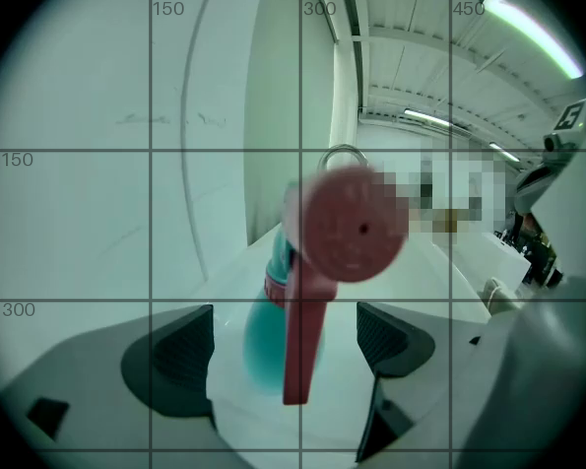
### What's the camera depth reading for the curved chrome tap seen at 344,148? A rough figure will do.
0.36 meters

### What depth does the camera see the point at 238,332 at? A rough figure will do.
0.15 meters

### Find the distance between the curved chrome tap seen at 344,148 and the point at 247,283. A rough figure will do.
0.40 meters

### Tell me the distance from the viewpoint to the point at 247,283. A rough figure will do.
0.21 meters

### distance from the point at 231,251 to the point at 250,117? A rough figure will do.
0.31 meters

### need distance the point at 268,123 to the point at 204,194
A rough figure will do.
0.32 meters

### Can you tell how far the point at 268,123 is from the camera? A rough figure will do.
0.35 meters

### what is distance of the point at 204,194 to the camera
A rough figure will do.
0.17 meters

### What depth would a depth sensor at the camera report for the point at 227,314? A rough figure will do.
0.17 meters

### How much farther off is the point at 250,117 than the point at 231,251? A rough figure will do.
0.05 meters

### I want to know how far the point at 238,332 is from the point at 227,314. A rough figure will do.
0.03 meters

